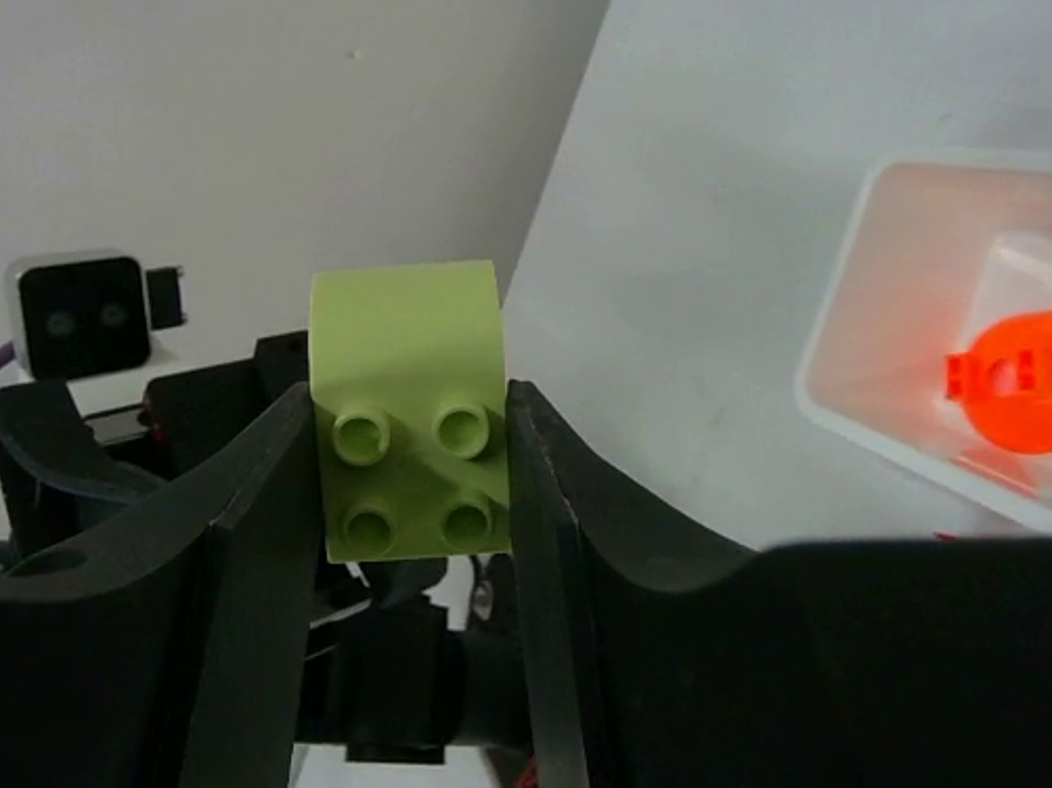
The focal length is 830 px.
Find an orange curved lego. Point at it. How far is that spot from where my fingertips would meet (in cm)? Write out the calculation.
Where the fingertips would meet: at (419, 398), depth ≈ 14.9 cm
Orange curved lego: at (1027, 384), depth ≈ 25.8 cm
Ahead = object depth - fingertip depth = 25.8 - 14.9 = 10.9 cm
Right of the fingertips ≈ 18.8 cm
Down from the fingertips ≈ 1.0 cm
Total distance = sqrt(ahead^2 + right^2 + down^2) = sqrt(10.9^2 + 18.8^2 + 1.0^2) = 21.8 cm
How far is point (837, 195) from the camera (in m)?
0.375
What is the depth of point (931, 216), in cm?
28.4
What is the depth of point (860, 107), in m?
0.374
